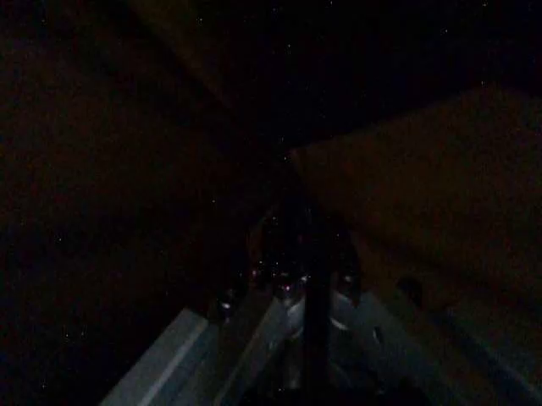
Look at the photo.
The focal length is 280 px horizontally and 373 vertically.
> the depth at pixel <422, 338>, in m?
About 0.07 m
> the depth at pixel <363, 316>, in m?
About 0.08 m
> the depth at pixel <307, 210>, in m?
About 0.12 m
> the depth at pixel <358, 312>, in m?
About 0.08 m
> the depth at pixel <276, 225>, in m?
About 0.11 m
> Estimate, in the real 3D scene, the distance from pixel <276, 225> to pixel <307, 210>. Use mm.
About 16 mm
